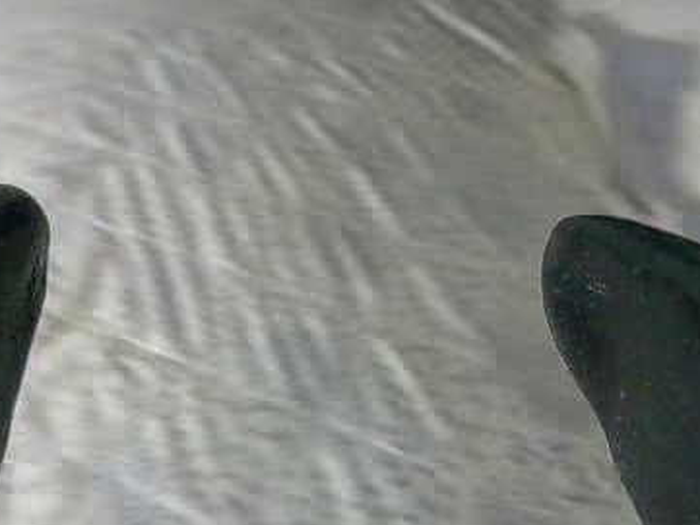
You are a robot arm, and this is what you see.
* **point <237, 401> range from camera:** 54 cm
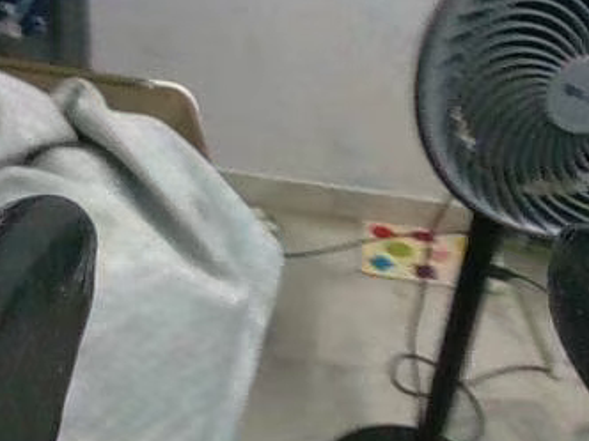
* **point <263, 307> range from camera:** 36 cm
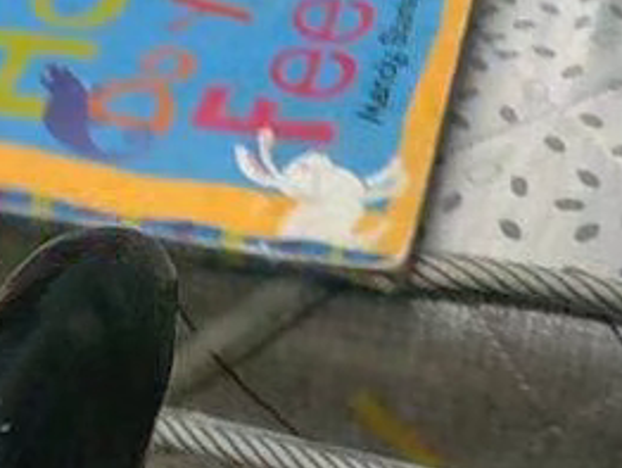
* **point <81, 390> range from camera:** 8 cm
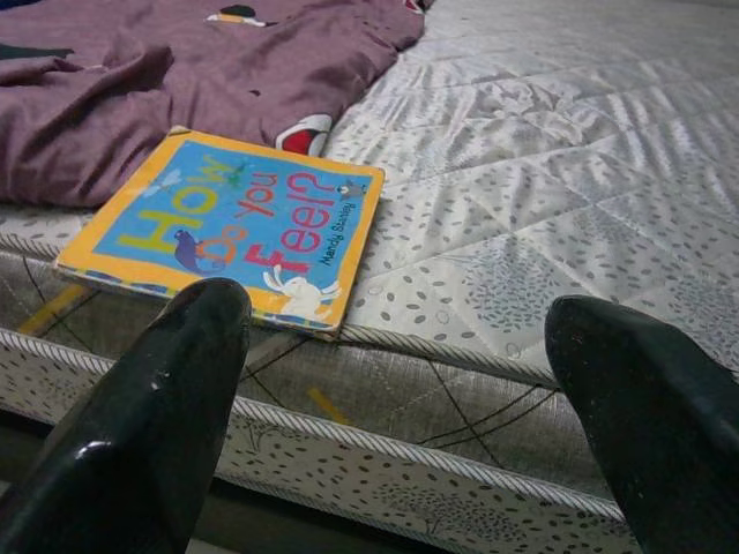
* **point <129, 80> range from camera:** 41 cm
